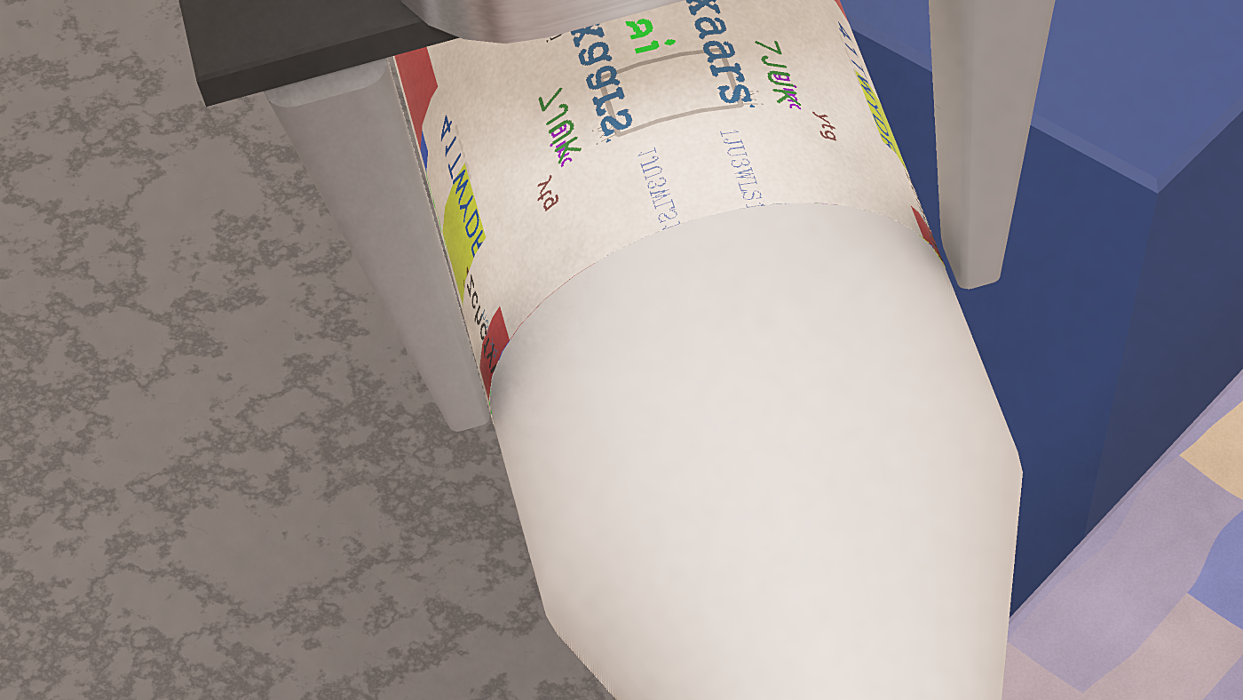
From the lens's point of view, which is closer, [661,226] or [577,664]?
[661,226]

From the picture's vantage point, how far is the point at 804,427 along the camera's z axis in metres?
0.401

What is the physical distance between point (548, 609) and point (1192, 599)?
0.443 m

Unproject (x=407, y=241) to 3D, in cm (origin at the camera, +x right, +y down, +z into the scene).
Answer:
(-3.0, -1.5, 39.1)

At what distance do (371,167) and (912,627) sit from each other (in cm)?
10.0

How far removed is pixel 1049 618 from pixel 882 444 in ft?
1.435

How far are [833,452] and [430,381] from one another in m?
0.064

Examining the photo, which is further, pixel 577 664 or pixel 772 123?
pixel 577 664

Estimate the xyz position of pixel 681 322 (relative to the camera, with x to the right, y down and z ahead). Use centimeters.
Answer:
(0.9, -0.4, 41.2)

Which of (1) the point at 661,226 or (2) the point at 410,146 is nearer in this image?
(2) the point at 410,146

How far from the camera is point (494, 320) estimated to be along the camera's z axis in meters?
0.439

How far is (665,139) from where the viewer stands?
1.410 ft

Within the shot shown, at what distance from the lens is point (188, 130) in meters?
2.225

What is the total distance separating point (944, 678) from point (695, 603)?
36 millimetres

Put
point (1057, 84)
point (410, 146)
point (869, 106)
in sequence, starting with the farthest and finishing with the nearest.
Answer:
point (1057, 84), point (869, 106), point (410, 146)

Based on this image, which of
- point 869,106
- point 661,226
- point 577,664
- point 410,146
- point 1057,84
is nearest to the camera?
point 410,146

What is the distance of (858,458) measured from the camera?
402mm

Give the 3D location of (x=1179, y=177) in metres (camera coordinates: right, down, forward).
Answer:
(0.249, -0.077, 1.265)

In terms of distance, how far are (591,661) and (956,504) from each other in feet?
0.198

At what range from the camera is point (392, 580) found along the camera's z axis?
1.926 meters

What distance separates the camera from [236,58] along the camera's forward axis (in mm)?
357

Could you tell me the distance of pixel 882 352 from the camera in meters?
0.411

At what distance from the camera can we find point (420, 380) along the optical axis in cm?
205.0
